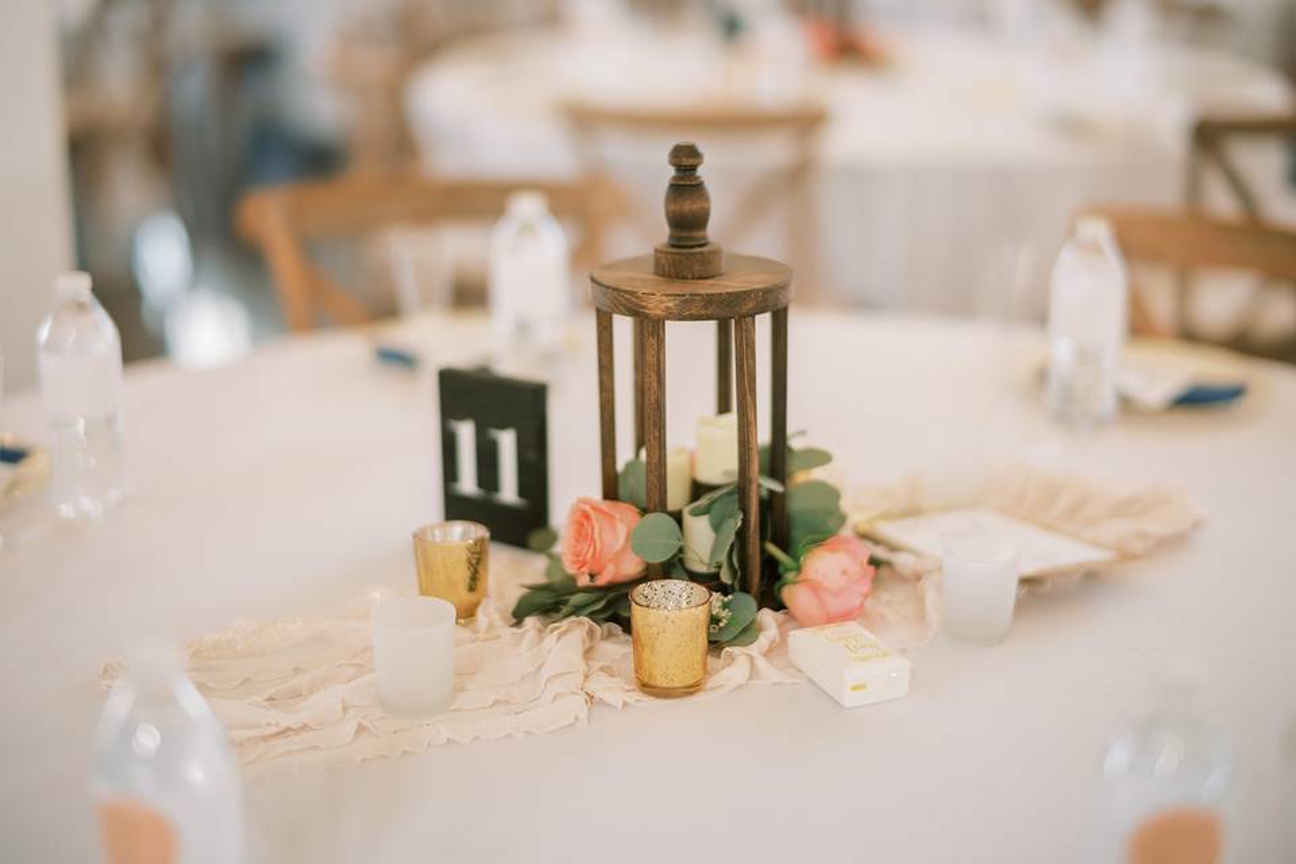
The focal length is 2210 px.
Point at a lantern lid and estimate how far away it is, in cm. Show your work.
Location: (690, 263)
Edge pixels: (596, 269), (790, 277)
Size in pixels = √((790 − 596)² + (277 − 269)²) = 194 px
Actual size ≈ 15.0 cm
Distance from the camera = focal length × actual size ÷ size in pixels = 2210 × 15.0 ÷ 194 = 170.9 cm
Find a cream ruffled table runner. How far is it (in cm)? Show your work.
Location: (581, 655)
Edge pixels: (111, 679), (1196, 509)
Size in pixels = √((1196 − 111)² + (679 − 509)²) = 1098 px
Actual size ≈ 84.3 cm
Distance from the camera = focal length × actual size ÷ size in pixels = 2210 × 84.3 ÷ 1098 = 169.7 cm
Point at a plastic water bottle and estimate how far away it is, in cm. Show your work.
Location: (83, 400)
Edge pixels: (74, 273), (88, 516)
Size in pixels = √((88 − 74)² + (516 − 273)²) = 243 px
Actual size ≈ 22.2 cm
Distance from the camera = focal length × actual size ÷ size in pixels = 2210 × 22.2 ÷ 243 = 201.9 cm
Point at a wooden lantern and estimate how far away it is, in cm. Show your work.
Location: (695, 297)
Edge pixels: (671, 151), (756, 597)
Size in pixels = √((756 − 671)² + (597 − 151)²) = 454 px
Actual size ≈ 34.9 cm
Distance from the camera = focal length × actual size ÷ size in pixels = 2210 × 34.9 ÷ 454 = 169.9 cm
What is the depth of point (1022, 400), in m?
2.351
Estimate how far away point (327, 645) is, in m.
1.733
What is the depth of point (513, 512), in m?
1.920
